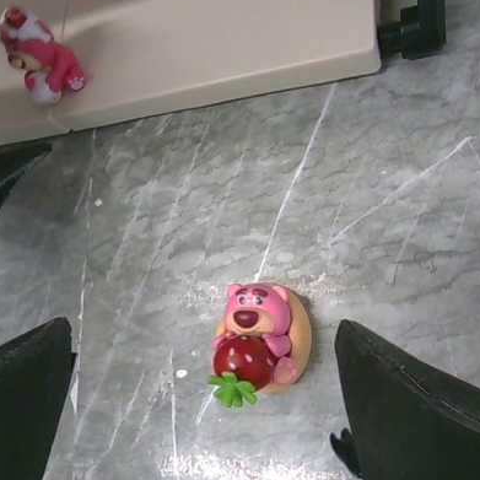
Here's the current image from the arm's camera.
Estimate the left/right move needed to align the gripper with the pink bear toy at 52,65. [m] 0.112 m left
Along the gripper's pointing direction, would the pink bear toy at 52,65 lie beyond a 0.2 m advance? Yes
